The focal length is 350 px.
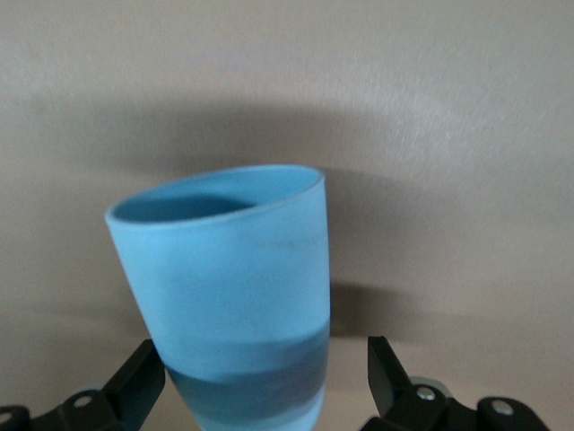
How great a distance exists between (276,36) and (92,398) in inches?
5.72

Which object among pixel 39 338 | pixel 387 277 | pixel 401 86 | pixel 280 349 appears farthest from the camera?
pixel 39 338

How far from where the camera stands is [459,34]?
0.14 meters

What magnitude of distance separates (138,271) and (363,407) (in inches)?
5.55

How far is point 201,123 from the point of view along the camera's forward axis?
15.3 cm

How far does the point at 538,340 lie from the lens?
0.16 metres

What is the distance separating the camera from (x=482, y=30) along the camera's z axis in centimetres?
13.5

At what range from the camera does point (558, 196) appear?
0.15 meters

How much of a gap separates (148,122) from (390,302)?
0.14 meters

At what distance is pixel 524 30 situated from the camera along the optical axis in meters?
0.13

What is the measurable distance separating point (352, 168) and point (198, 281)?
8.5 centimetres

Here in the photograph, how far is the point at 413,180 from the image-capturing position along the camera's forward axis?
0.15m

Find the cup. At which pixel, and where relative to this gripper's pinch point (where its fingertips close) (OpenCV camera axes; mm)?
(224, 268), offset (-7, -45, -66)

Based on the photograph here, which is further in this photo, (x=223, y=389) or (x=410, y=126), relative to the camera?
(x=410, y=126)

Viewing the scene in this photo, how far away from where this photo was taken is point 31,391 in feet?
0.65

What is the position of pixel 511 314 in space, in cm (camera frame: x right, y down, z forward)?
(10.5, 4.6, 16.2)

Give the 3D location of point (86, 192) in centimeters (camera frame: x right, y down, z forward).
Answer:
(-9.8, -1.2, 16.6)

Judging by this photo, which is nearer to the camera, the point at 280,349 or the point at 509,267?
the point at 280,349
